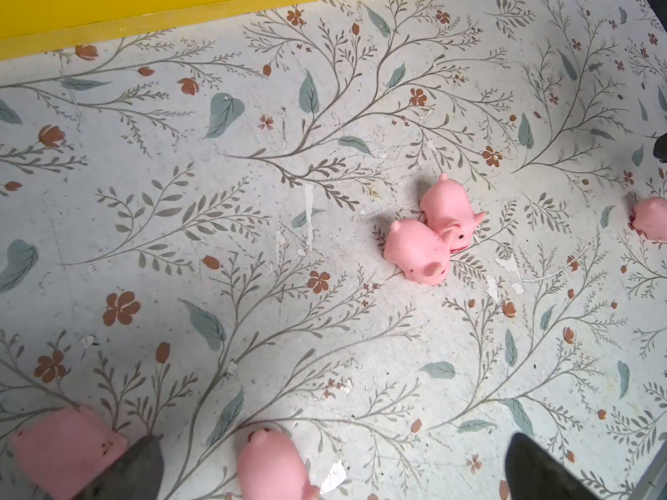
### What is the depth value of the pig located at (274, 482)? Give it in m. Roughly is fine.
0.15 m.

### What is the depth value of point (335, 157)? Give it in m. Roughly is fine.
0.24 m.

### What is the depth value of point (641, 295)? Give it in m. Roughly is fine.
0.30 m.

### What is the depth value of point (173, 319)? Give it in m. Roughly is fine.
0.18 m.

### What is the depth value of point (198, 323)? Give it in m. Roughly is fine.
0.18 m.

### What is the depth value of point (209, 446)? Give it in m. Roughly is fine.
0.17 m.

### What depth would a depth sensor at the camera report for point (200, 334)? Give it in m. Roughly is fine.
0.18 m.

